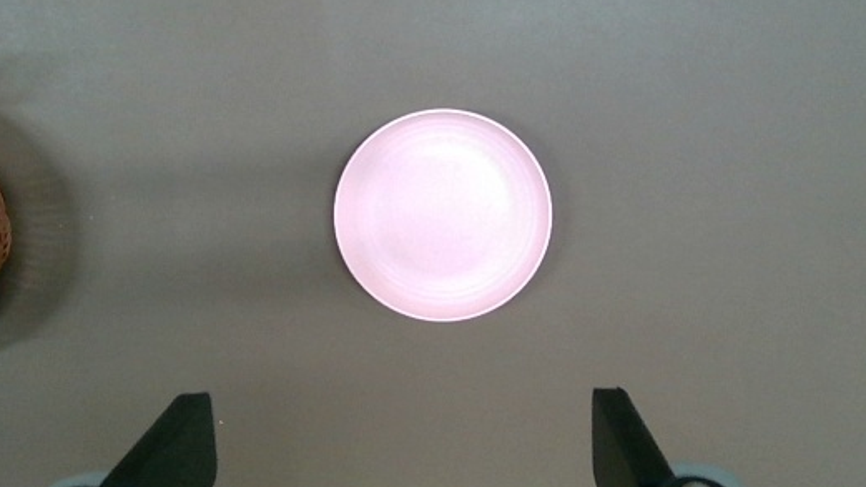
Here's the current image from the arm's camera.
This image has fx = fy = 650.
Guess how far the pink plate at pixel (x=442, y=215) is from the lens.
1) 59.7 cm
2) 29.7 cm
1
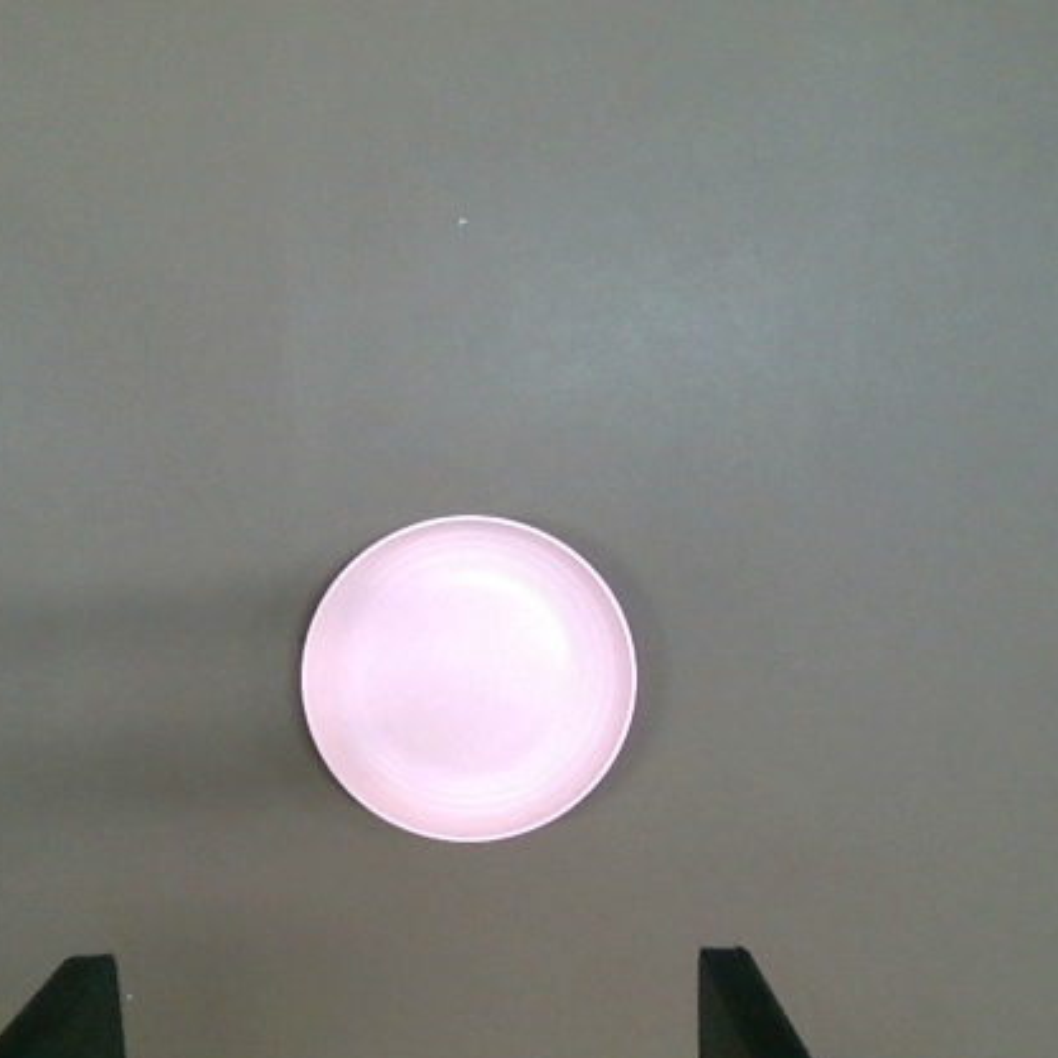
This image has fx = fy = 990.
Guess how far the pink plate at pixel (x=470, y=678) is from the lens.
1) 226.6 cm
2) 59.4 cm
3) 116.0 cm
2
